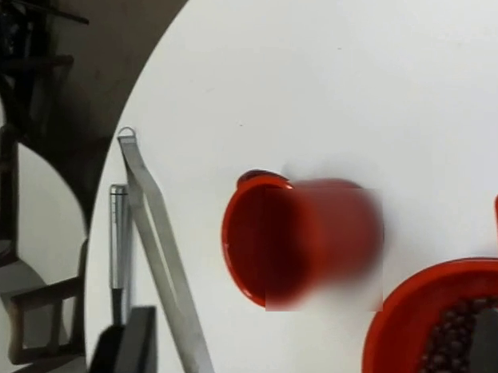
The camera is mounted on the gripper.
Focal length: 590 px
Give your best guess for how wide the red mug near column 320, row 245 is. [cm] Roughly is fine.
8 centimeters.

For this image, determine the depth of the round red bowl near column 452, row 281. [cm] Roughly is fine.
37 centimeters.

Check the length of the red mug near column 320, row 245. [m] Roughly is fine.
0.12 meters.

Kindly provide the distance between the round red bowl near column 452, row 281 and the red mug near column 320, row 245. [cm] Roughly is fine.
8 centimeters.

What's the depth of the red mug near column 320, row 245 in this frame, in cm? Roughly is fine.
38 centimeters.

